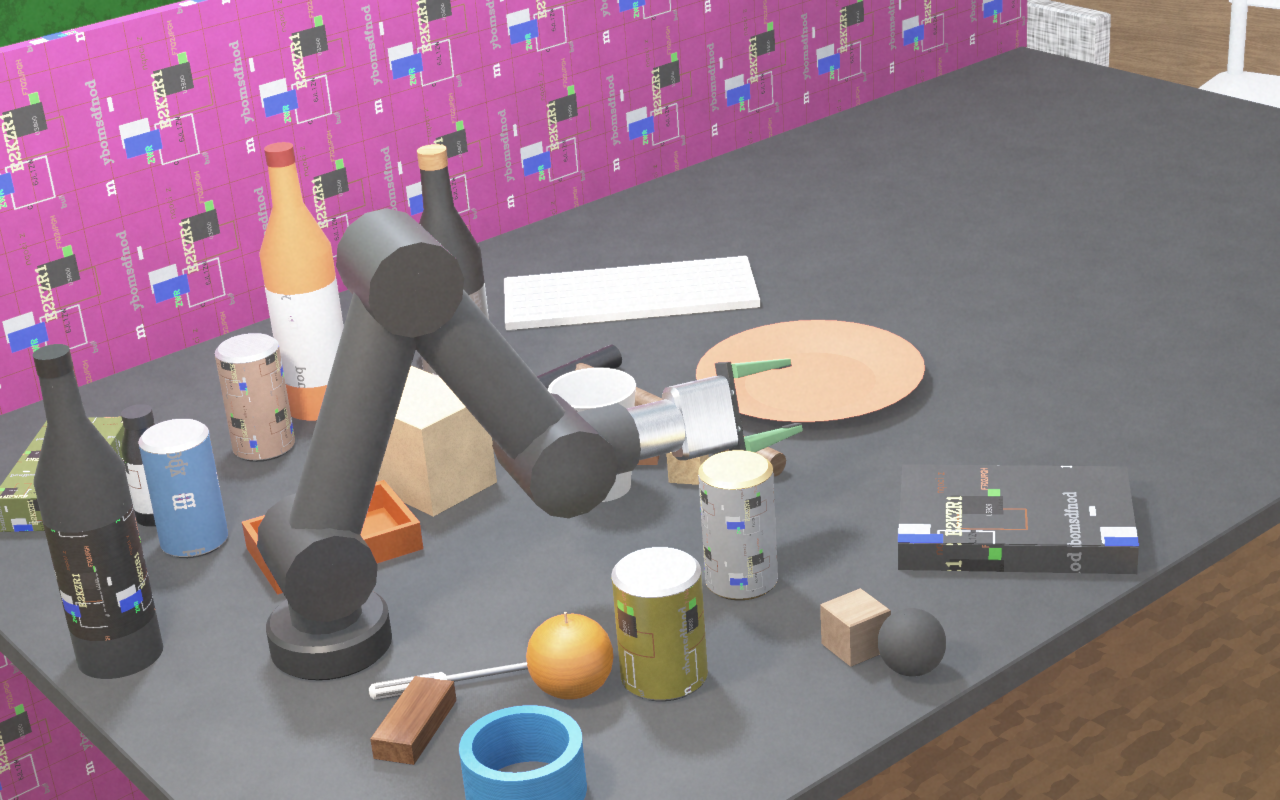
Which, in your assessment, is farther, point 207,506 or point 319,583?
point 207,506

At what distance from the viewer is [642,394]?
2.090 metres

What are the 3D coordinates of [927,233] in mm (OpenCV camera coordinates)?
(364, -211, 2491)

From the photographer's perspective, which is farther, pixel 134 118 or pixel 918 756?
pixel 918 756

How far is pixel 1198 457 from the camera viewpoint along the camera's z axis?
1939 mm

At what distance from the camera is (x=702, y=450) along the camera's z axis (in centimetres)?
178.5

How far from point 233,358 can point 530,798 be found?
2.331 feet

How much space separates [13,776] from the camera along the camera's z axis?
7.784 ft

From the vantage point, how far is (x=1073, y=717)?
2702 millimetres

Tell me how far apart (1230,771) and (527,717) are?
1.353 meters

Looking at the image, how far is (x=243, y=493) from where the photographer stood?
79.15 inches

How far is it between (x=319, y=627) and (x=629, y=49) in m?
1.173

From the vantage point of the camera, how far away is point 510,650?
1723mm

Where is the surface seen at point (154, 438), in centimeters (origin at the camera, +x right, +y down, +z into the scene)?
(-46.0, 3.6, 186.6)

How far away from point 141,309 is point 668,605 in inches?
37.63

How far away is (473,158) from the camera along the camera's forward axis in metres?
2.522

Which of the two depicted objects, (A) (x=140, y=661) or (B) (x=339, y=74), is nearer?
(A) (x=140, y=661)
